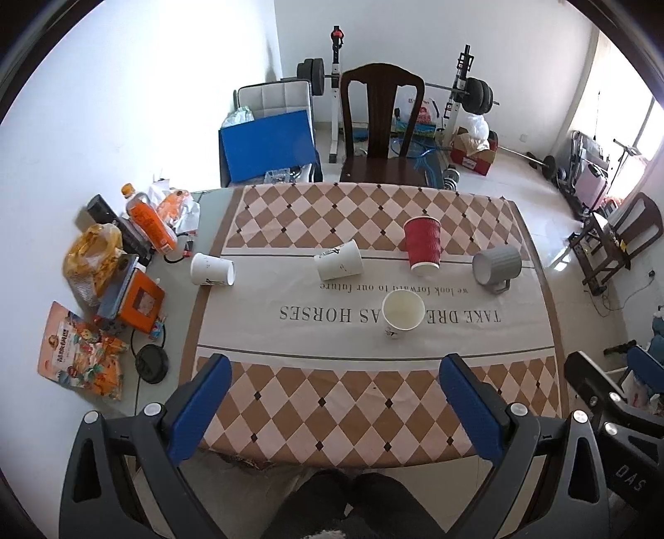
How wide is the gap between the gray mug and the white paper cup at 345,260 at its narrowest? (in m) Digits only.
0.266
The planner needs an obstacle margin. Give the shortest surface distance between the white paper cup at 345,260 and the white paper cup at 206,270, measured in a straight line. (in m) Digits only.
0.182
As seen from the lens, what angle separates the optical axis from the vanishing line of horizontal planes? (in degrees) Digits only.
59
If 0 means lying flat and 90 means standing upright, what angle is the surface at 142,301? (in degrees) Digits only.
89
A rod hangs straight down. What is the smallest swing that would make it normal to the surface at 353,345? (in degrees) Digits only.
0
